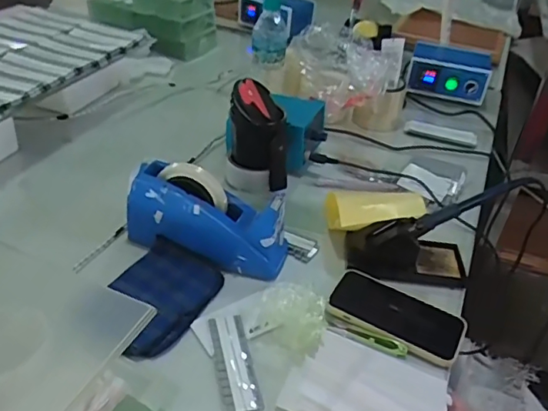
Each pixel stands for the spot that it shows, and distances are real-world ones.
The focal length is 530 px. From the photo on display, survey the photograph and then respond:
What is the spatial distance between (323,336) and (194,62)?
0.86 m

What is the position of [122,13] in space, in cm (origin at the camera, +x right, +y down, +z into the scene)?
(-34.1, -43.3, 120.3)

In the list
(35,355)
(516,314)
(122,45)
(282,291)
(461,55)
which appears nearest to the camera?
(35,355)

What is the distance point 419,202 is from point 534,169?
0.85 meters

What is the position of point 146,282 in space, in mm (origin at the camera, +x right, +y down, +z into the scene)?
(-161, 97, 676)

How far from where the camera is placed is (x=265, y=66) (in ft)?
3.18

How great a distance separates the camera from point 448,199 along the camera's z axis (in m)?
0.90

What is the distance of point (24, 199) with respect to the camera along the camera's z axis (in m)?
0.83

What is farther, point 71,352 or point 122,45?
point 122,45

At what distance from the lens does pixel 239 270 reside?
70.7 cm

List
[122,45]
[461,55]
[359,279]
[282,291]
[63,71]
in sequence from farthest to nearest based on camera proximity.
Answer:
[461,55] → [122,45] → [63,71] → [359,279] → [282,291]

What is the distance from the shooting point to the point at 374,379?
1.798ft

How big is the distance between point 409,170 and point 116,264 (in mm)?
508

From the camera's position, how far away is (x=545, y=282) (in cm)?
141.6

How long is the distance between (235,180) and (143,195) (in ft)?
0.67

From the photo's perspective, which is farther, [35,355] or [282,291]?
[282,291]

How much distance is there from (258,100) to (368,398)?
438 mm

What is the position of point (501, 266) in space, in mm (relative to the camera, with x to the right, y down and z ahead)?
(580, 156, 1360)

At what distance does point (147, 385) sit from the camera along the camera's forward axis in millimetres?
558

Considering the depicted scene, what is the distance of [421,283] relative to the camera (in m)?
0.72

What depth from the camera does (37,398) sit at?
45.8 centimetres

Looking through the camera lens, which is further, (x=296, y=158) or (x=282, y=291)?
(x=296, y=158)

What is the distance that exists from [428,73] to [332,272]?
53.0 centimetres
